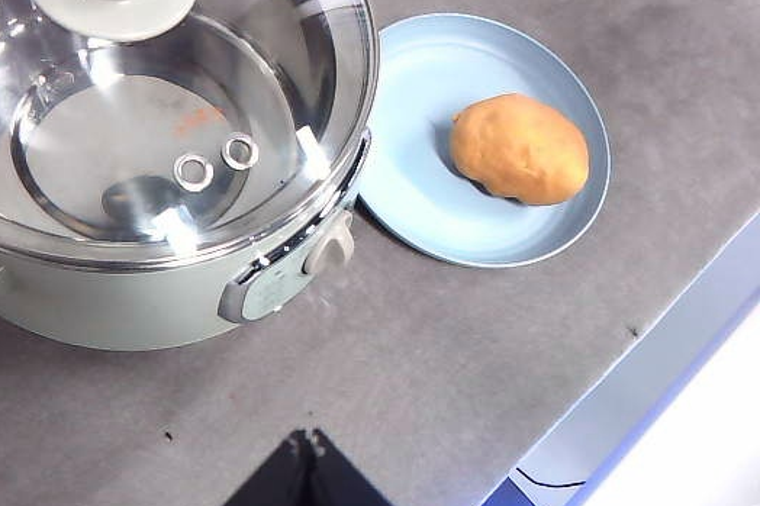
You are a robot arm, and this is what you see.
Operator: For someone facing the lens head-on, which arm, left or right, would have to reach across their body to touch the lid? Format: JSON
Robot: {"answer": "left"}
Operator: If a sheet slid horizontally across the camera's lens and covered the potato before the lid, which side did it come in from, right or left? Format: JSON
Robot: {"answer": "right"}
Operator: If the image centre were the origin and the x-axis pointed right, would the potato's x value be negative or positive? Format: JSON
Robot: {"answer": "positive"}
